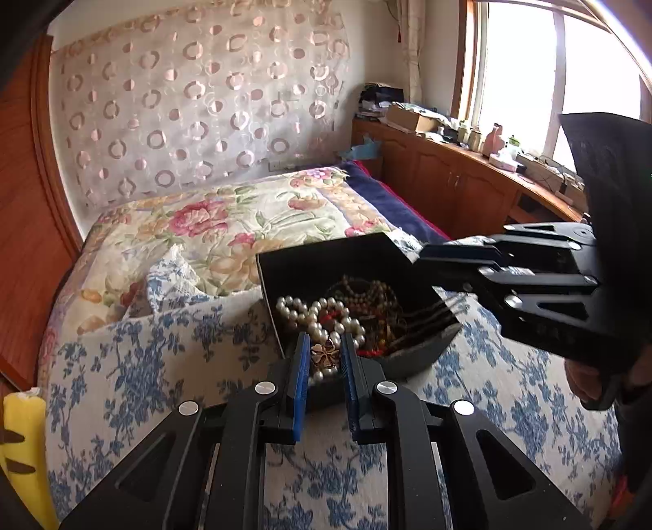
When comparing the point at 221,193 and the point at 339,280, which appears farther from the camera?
the point at 221,193

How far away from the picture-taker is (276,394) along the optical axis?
0.253ft

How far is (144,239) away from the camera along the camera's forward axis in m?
0.806

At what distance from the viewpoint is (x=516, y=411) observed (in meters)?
0.158

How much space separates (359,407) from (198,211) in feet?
3.601

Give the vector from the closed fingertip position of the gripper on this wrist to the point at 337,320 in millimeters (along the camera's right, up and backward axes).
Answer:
(10, 0, -75)

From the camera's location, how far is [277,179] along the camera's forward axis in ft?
3.931

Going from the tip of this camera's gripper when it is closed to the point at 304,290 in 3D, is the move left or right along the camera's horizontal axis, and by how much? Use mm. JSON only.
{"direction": "left", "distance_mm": 21}

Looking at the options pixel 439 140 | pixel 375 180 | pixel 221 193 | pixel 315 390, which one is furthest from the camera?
pixel 439 140

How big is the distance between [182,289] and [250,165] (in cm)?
154.6

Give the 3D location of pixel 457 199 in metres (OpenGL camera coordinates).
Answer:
(0.770, 0.456, -1.282)

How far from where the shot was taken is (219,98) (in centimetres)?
133.6

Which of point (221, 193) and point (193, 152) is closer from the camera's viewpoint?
point (221, 193)

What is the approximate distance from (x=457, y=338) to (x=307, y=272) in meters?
0.164

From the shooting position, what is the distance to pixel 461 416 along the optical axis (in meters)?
0.061

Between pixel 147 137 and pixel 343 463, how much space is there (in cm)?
204.0

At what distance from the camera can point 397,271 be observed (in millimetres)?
231

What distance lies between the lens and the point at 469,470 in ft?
0.136

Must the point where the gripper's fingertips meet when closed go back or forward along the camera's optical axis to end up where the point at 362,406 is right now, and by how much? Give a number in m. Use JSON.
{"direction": "back", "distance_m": 0.056}

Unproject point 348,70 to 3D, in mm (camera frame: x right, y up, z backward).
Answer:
(187, 1702, -1541)

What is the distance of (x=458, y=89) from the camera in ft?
4.147

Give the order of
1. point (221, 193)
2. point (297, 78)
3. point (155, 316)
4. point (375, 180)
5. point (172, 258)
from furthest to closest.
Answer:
point (297, 78) → point (375, 180) → point (221, 193) → point (172, 258) → point (155, 316)

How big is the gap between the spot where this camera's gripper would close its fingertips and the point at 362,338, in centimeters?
7.1

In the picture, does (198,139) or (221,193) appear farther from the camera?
(198,139)

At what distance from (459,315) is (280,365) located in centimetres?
21.9

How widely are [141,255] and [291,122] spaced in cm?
154.1

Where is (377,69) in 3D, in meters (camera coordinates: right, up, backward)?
(0.454, 1.828, -1.603)
